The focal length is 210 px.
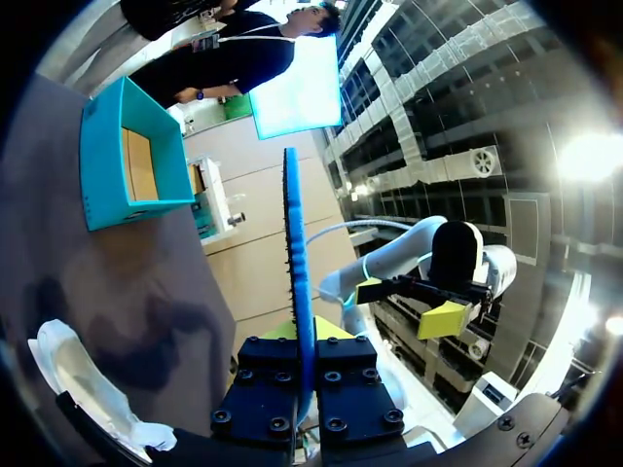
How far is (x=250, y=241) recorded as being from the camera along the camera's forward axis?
7.225 ft

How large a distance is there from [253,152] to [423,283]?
2448 millimetres

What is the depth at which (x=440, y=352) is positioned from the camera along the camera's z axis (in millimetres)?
4450

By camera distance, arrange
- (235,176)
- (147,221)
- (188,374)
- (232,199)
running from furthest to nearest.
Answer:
(235,176) > (232,199) > (147,221) > (188,374)

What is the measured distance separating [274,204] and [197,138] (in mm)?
1389

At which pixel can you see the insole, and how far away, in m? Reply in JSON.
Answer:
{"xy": [297, 282], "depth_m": 0.082}

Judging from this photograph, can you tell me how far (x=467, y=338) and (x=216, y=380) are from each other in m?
5.412

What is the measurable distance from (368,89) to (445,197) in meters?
3.728

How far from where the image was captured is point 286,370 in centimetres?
6.9

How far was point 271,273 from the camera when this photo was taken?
2.212 metres

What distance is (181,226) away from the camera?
0.723 metres

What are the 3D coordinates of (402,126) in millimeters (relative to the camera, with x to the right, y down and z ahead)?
(2199, -2642, 4008)

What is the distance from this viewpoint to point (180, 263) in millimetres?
633

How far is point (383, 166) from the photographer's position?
541.8 cm

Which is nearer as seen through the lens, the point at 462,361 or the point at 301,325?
the point at 301,325

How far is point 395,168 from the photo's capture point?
5.045 meters

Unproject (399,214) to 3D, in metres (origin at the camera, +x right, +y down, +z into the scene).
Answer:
(2.676, -0.710, 5.700)

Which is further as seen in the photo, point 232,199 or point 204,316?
point 232,199
